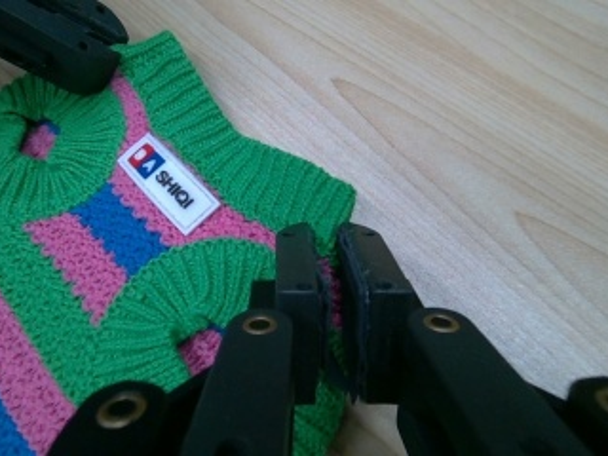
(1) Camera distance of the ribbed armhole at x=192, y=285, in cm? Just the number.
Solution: 9.4
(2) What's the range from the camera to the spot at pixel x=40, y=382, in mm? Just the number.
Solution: 89
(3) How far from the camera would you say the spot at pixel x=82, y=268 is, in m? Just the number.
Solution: 0.101
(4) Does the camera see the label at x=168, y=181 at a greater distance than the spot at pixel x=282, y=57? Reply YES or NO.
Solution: NO
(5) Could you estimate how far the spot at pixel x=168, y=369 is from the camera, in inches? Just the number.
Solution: 3.4
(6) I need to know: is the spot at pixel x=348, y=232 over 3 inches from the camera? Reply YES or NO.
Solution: YES
